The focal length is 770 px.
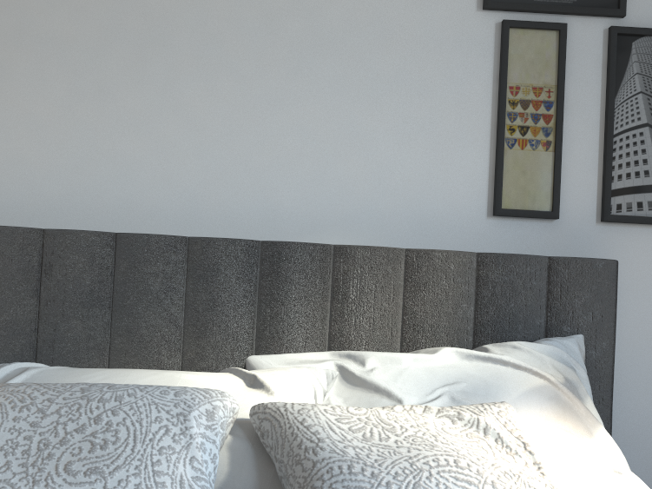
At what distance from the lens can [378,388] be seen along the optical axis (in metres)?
1.61

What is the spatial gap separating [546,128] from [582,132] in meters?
0.10

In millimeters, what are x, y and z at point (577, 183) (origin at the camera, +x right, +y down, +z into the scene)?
(645, -155, 1991)

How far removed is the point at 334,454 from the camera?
45.0 inches

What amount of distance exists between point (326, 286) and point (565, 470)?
66 centimetres

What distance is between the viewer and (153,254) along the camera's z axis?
1777 mm

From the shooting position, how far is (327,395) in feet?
5.45

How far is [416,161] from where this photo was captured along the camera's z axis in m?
1.98

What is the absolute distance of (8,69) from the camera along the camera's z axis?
6.49 feet

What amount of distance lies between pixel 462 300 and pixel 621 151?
1.98 ft

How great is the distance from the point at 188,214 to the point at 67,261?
330 mm

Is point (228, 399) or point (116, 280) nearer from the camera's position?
point (228, 399)

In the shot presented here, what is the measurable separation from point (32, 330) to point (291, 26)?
988 millimetres

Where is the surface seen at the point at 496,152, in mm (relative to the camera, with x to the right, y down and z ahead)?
(434, -234, 1985)

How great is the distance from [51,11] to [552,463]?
1.61 meters

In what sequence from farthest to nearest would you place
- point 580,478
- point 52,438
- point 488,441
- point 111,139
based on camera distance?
1. point 111,139
2. point 580,478
3. point 488,441
4. point 52,438

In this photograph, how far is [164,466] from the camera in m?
1.09

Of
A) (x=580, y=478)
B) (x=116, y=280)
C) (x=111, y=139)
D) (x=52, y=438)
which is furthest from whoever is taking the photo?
(x=111, y=139)

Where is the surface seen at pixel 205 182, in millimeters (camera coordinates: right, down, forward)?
(-307, -156, 1963)

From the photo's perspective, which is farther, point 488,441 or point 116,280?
point 116,280

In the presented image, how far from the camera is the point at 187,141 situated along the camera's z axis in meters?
1.97

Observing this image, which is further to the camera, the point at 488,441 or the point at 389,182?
the point at 389,182

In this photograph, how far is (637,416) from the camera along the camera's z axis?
1940mm
